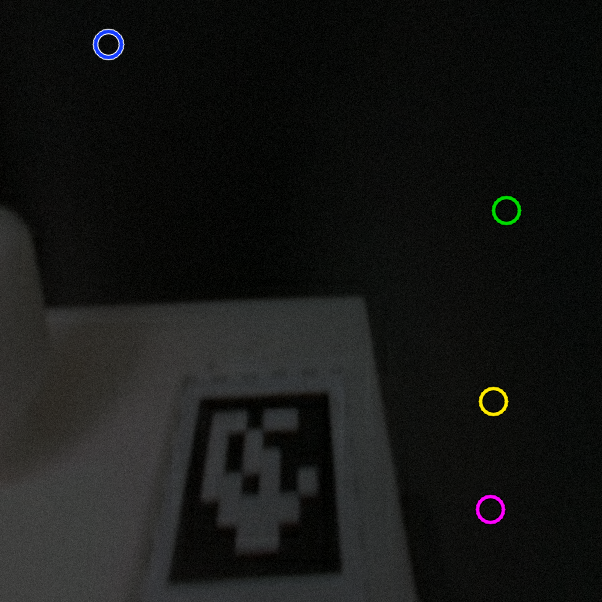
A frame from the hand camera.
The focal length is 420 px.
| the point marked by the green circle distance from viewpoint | 5.1 inches |
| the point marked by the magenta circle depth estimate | 6.3 inches |
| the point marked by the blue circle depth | 4.5 inches |
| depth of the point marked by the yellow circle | 5.8 inches |
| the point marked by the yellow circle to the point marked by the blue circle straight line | 5.3 inches |
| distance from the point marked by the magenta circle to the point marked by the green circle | 2.7 inches |
